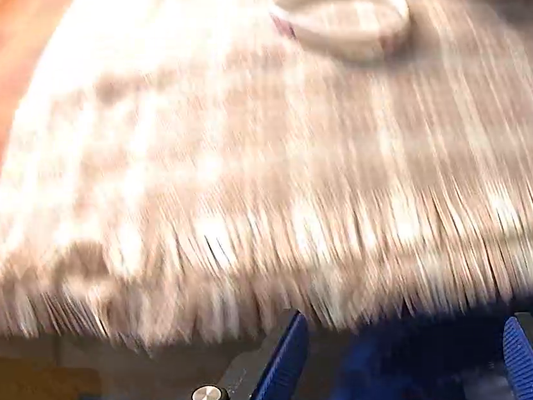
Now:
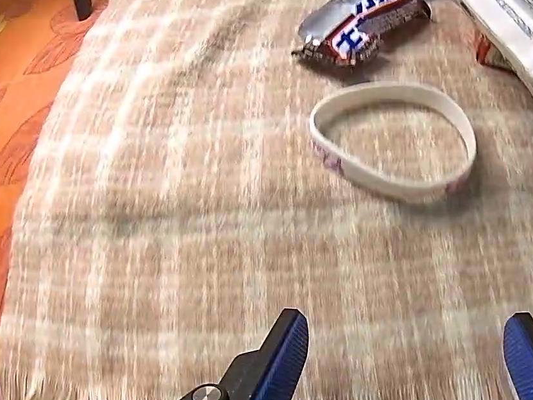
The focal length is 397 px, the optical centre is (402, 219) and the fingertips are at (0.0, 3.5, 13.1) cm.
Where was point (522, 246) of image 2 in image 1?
[456, 92]
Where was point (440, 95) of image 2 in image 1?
out of view
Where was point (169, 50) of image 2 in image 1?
out of view
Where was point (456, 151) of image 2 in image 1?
[394, 23]
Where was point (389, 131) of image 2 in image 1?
[337, 11]
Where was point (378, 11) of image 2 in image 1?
out of view
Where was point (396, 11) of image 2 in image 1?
out of view
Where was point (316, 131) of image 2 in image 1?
[274, 10]
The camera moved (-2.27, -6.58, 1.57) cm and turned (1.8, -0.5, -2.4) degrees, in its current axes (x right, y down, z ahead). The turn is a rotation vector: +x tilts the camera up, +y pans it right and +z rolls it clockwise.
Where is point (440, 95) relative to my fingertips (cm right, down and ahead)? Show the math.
In image 1: out of view, so can't triangulate
Depth by eye ≈ 18.2 cm
Right of the camera ≈ 1.8 cm
Down from the camera ≈ -5.9 cm
Offset = (right, down, depth) - fingertips = (1.8, -5.9, 18.2) - (0.0, 3.5, 13.1) = (1.8, -9.4, 5.1) cm
Would the fingertips close on that exact spot? no
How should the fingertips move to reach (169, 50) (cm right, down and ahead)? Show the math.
In image 1: out of view, so can't triangulate
Depth by eye ≈ 18.3 cm
Right of the camera ≈ -13.4 cm
Down from the camera ≈ -9.6 cm
Offset = (right, down, depth) - fingertips = (-13.4, -9.6, 18.3) - (0.0, 3.5, 13.1) = (-13.4, -13.1, 5.2) cm
Would the fingertips close on that exact spot? no
